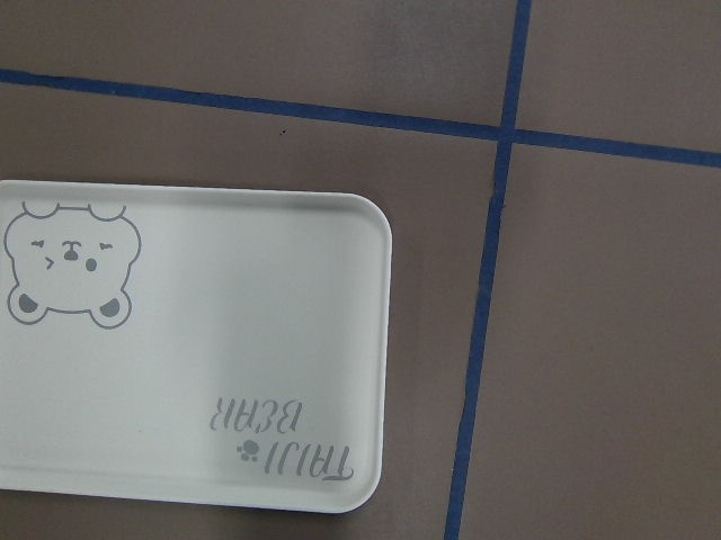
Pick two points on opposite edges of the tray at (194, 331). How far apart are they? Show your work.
Real span ≈ 22.6 cm
Edges: (183, 500), (196, 188)
Span in the image = √((196 - 183)² + (500 - 188)²) = 312 px
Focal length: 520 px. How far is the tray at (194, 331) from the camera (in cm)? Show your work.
Depth = focal length · real span / span in the image = 520 · 22.6 / 312 = 37.7 cm
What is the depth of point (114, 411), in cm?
38.0
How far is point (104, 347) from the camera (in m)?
0.382
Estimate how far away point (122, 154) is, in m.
0.385
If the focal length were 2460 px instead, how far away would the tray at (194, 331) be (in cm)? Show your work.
Depth = focal length · real span / span in the image = 2460 · 22.6 / 312 = 178.2 cm
